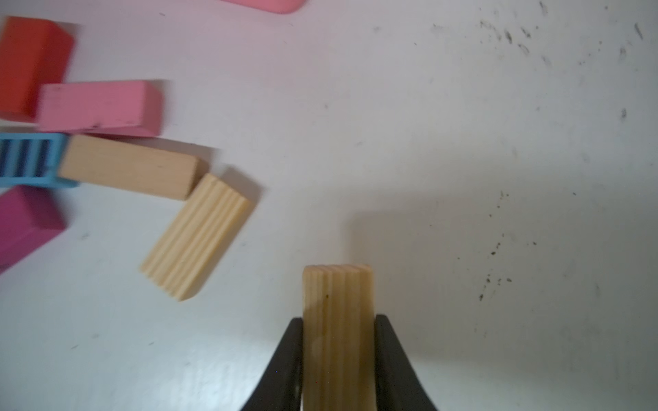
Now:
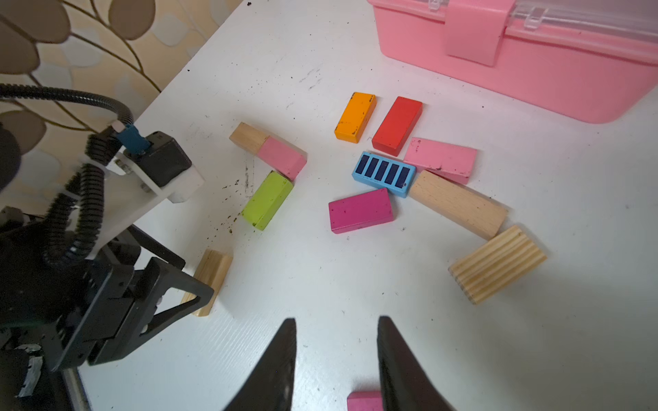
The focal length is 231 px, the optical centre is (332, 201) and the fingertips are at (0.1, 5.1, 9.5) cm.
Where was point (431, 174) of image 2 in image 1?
[90, 138]
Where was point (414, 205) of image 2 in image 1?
[94, 191]
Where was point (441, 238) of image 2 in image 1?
[141, 225]
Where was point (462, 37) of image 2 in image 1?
out of view
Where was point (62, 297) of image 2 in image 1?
out of view
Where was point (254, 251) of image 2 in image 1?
out of view
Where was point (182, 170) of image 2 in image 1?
out of view
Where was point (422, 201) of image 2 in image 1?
[95, 182]
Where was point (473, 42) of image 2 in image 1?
out of view
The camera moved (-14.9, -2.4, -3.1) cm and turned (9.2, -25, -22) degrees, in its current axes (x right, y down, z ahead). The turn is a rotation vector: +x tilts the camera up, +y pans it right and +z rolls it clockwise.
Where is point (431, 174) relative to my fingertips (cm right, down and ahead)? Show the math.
Same point in image 1: (90, 138)
Lens distortion: small
Corrected for the turn = (90, 138) rotated by (-9.2, 25, 22) degrees = (267, 140)
Parallax in x = 267 − 431 = -164 px
Pixels from centre = 267 − 332 = -65 px
Depth = (focal length × move right − pixels from centre × move ahead) / parallax = (231 × (-14.9) − (-65) × (-3.1)) / (-164) = (-3441.9 − 201.5) / (-164) = -3643.4 / (-164) = 22.2 cm
Right of the camera = (x − centre x) × depth / focal length = (431 − 332) × 22.2 / 231 = 9.5 cm
Down from the camera = (y − centre y) × depth / focal length = (174 − 201) × 22.2 / 231 = -2.6 cm
Offset = (right, down, depth) − fingertips = (9.5, -2.6, 22.2) − (0.1, 5.1, 9.5) = (9.4, -7.7, 12.7) cm
Between the fingers? no
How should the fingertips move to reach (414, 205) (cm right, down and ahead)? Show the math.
Same point in image 1: (94, 191)
Lens distortion: small
Corrected for the turn = (94, 191) rotated by (-9.2, 25, 22) degrees = (253, 176)
Parallax in x = 253 − 414 = -161 px
Pixels from centre = 253 − 332 = -79 px
Depth = (focal length × move right − pixels from centre × move ahead) / parallax = (231 × (-14.9) − (-79) × (-3.1)) / (-161) = (-3441.9 − 244.9) / (-161) = -3686.8 / (-161) = 22.9 cm
Right of the camera = (x − centre x) × depth / focal length = (414 − 332) × 22.9 / 231 = 8.1 cm
Down from the camera = (y − centre y) × depth / focal length = (205 − 201) × 22.9 / 231 = 0.4 cm
Offset = (right, down, depth) − fingertips = (8.1, 0.4, 22.9) − (0.1, 5.1, 9.5) = (8.0, -4.7, 13.4) cm
Between the fingers? no
